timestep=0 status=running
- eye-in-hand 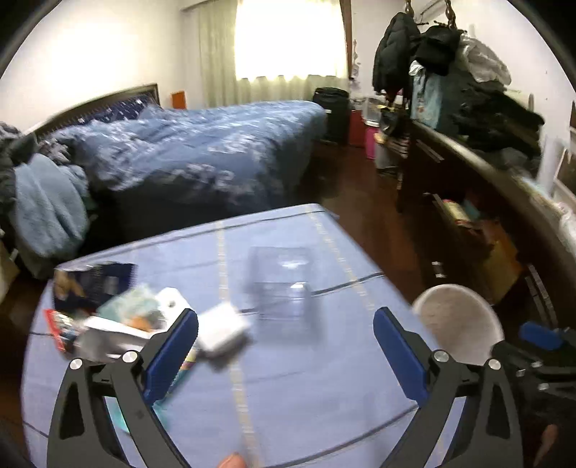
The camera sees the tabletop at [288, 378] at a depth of 0.18 m.
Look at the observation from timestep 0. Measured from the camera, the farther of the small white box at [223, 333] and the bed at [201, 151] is the bed.
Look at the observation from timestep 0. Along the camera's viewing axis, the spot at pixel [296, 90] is 2.38 m out.
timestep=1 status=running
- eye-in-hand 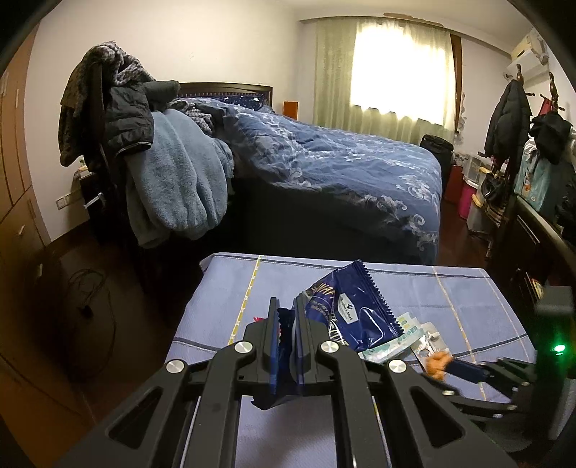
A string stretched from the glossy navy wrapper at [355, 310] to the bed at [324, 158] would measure 0.62 m.
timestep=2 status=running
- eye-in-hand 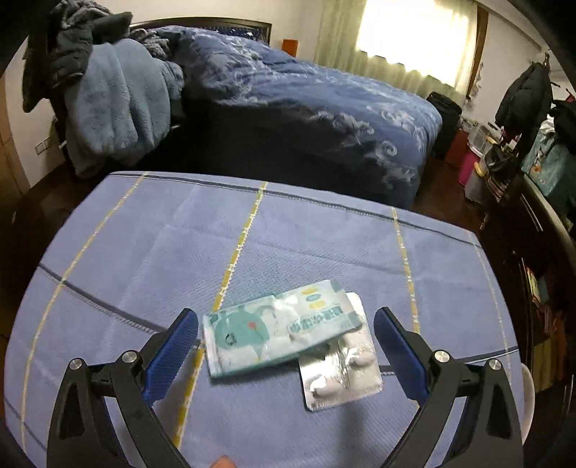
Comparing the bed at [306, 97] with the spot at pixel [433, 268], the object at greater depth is the bed at [306, 97].
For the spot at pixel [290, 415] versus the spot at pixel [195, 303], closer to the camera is the spot at pixel [290, 415].
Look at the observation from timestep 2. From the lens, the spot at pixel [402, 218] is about 0.24 m away.
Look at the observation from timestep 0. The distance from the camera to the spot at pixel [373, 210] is 1.37 m.
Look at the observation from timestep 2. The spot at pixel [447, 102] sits 1.50 m from the camera.
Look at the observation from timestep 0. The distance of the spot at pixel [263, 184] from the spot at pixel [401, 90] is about 1.53 m.
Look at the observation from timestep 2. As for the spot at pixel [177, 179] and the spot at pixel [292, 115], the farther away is the spot at pixel [292, 115].
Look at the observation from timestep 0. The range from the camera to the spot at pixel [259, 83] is 2.41 m.
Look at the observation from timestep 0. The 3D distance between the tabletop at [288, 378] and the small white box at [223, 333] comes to 0.07 m.
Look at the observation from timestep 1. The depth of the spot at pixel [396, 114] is 2.29 m.
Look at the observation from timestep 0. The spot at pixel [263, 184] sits 0.52 m from the camera.
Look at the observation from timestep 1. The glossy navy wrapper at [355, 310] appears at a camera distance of 0.15 m.
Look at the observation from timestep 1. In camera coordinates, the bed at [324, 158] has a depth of 0.67 m.
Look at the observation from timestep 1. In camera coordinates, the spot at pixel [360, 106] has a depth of 2.52 m.
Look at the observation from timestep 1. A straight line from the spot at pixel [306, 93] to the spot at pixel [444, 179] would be 2.36 m long.
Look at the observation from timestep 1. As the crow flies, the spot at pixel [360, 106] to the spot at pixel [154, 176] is 3.12 m.
